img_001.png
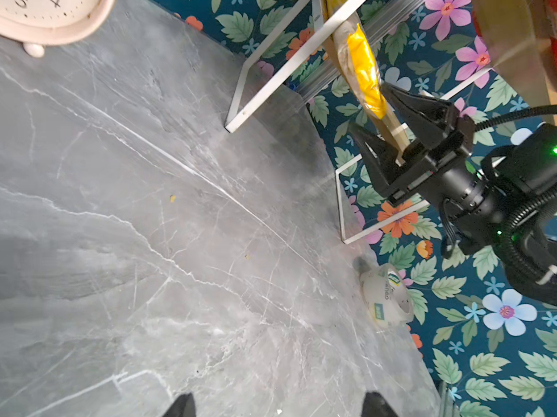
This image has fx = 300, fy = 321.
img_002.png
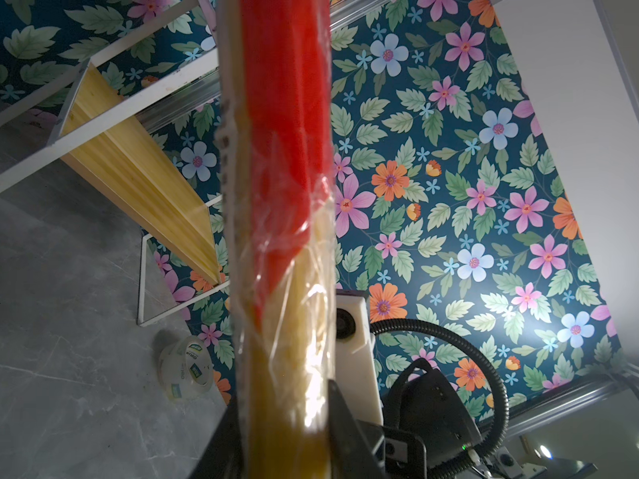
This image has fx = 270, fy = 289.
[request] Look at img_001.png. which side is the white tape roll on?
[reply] Right.
